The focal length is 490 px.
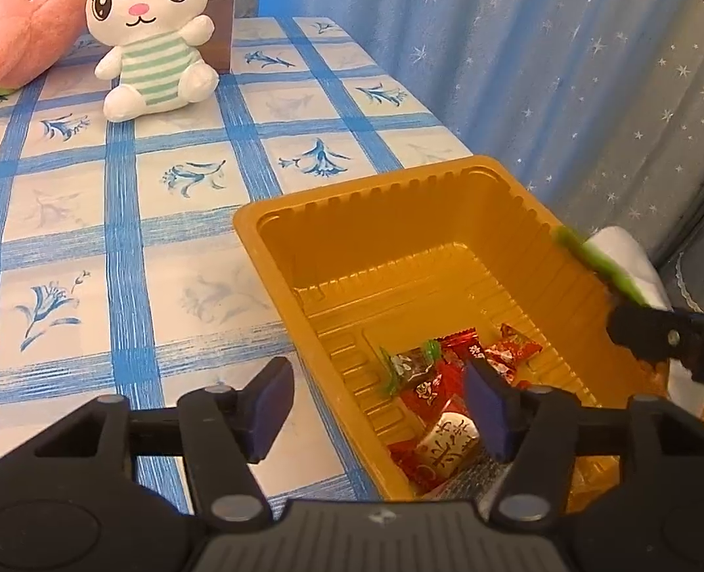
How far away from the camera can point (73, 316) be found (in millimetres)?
288

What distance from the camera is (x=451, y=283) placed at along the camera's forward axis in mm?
363

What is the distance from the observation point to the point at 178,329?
11.77 inches

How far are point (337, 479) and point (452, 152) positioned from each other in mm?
341

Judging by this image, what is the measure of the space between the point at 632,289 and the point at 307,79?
447 mm

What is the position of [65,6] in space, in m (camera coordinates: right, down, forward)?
(-0.307, -0.283, 0.387)

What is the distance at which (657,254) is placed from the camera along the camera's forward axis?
1140mm

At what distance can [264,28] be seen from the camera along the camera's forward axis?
24.25 inches

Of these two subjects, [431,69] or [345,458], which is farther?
[431,69]

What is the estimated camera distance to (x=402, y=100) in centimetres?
52.4

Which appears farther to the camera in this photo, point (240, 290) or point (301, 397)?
point (240, 290)

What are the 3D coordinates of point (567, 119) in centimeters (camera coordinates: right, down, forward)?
(44.1, -33.8, 89.9)

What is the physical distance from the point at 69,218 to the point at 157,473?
21.3 cm

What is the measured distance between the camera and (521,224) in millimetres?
347

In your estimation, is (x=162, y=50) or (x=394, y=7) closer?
(x=162, y=50)

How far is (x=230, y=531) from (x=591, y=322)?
308 mm

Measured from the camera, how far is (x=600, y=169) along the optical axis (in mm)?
1051

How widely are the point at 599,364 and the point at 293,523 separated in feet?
1.002

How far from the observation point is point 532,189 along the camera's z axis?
104.3 centimetres

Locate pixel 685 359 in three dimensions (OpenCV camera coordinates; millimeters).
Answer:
(113, 27, 138)

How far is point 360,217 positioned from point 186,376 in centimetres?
15.3

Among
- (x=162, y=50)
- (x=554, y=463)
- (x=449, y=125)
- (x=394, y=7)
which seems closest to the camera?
(x=554, y=463)

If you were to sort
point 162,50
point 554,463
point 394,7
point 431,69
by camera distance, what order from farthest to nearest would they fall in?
1. point 431,69
2. point 394,7
3. point 162,50
4. point 554,463
